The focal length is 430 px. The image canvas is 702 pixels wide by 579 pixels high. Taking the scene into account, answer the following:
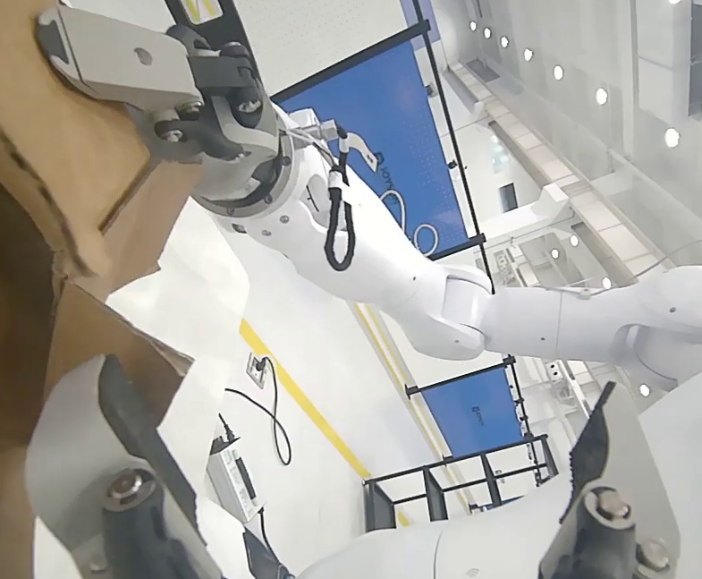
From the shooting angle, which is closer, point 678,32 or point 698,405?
point 698,405

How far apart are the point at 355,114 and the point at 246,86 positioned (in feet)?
9.854

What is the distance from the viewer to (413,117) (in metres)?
2.965

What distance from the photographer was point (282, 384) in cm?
199.6

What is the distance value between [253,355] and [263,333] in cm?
17.9

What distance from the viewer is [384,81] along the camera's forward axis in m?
2.856

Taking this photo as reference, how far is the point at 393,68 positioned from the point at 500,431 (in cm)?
317.8

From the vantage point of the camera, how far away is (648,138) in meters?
4.884

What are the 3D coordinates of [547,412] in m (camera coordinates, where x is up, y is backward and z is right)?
(-1.410, -4.721, 2.310)

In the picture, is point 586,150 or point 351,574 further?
point 586,150

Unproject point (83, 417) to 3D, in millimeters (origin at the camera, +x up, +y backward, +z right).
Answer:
(-25, -82, -52)

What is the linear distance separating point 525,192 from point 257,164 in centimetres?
659.6

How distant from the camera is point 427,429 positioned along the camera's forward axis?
4.339m

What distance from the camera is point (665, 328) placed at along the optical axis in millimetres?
417

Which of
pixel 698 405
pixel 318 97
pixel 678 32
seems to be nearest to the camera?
pixel 698 405

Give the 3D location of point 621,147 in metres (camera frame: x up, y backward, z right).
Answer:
(1.765, -5.323, 3.333)

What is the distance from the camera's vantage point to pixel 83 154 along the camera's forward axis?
0.387ft

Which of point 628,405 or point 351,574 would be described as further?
point 351,574

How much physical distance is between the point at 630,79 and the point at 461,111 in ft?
7.035

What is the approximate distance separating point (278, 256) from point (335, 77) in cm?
119.6

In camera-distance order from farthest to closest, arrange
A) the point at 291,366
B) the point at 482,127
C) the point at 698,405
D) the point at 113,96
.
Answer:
the point at 482,127, the point at 291,366, the point at 698,405, the point at 113,96

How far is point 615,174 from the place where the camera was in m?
5.413

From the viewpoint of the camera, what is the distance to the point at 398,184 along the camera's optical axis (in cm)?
323.4
